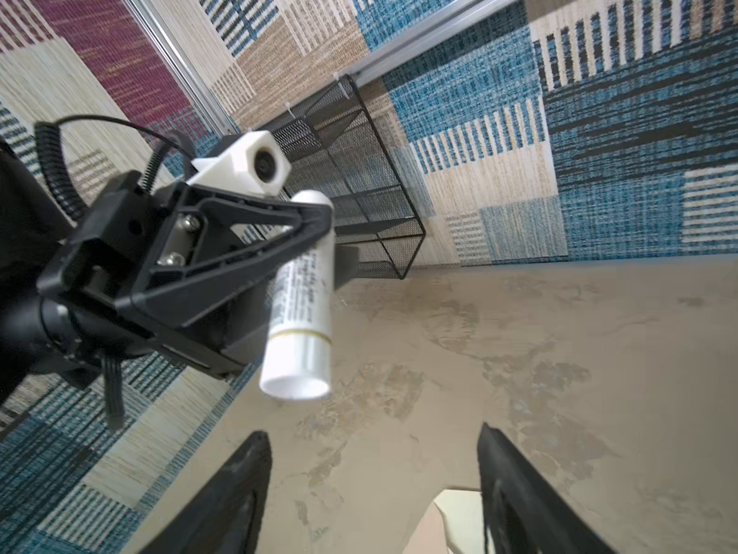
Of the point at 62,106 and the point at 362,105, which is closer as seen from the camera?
the point at 362,105

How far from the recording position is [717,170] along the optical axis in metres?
0.370

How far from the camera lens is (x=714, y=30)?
0.305 metres

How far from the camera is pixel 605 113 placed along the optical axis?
0.390 meters

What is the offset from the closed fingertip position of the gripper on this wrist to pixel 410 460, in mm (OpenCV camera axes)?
(53, 171, 308)

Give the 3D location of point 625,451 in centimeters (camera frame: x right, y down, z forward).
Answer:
(25.3, 16.1, 30.4)

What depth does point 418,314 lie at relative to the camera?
23.28 inches

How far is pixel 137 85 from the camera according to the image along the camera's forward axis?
24.62 inches

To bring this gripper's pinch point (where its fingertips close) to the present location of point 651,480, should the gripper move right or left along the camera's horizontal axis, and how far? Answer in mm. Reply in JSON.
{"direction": "right", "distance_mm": 258}

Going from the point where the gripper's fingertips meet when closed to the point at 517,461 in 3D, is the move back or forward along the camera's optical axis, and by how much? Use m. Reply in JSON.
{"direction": "back", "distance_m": 0.017}

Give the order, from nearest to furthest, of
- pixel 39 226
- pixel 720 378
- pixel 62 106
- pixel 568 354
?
pixel 39 226 → pixel 720 378 → pixel 568 354 → pixel 62 106

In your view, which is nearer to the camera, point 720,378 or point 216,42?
point 720,378

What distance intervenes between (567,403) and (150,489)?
75.7 cm

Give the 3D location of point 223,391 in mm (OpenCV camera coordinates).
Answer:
(-339, 250, 737)

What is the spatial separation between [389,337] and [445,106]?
0.377 meters

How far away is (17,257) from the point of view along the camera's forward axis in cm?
15.4

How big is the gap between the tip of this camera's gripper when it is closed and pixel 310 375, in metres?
0.030

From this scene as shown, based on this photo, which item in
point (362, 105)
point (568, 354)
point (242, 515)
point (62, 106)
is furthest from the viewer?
point (62, 106)

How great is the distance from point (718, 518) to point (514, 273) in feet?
1.170

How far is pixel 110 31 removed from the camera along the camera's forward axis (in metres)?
0.593

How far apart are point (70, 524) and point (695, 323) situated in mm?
967

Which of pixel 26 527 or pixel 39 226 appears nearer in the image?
pixel 39 226

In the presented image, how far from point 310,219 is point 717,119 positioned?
0.492 meters

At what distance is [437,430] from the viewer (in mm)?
414

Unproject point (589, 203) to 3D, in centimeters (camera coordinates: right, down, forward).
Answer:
(33.6, -10.4, 46.6)

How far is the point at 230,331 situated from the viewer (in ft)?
0.520

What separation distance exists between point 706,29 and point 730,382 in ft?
1.097
